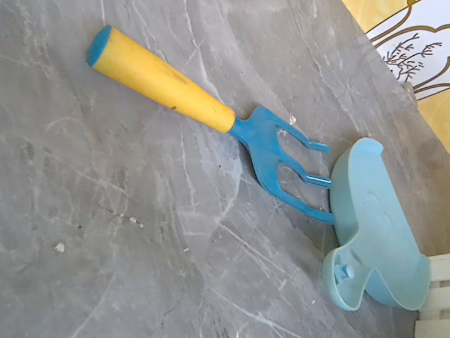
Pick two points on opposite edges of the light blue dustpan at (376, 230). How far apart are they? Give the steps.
Physical size: about 15.0 cm
Edges: (375, 140), (377, 301)
Size in pixels = sqrt((377 - 375)^2 + (301 - 140)^2) = 161 px
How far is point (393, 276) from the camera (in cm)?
39.1
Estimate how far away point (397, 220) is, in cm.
42.9
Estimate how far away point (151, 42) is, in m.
0.288
